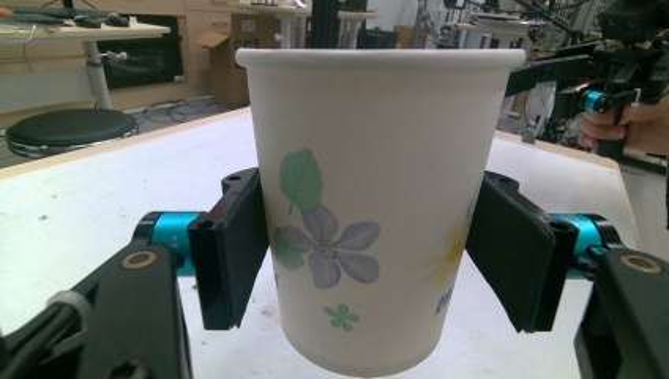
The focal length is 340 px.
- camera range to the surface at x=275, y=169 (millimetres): 79
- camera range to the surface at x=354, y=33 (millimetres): 2760
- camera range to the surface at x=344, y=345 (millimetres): 89
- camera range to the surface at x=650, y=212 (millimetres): 1873
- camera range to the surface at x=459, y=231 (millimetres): 84
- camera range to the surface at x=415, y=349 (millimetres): 93
